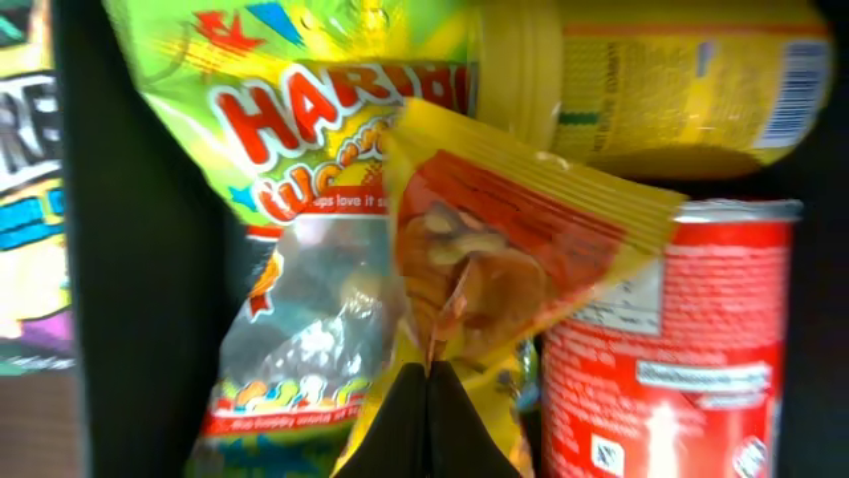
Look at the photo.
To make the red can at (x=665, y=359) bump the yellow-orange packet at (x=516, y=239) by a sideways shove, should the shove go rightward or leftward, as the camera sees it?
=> leftward
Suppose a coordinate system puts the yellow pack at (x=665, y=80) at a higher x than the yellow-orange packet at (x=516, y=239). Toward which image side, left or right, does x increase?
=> right
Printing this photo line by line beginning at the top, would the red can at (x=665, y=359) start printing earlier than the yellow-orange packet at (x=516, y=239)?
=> no
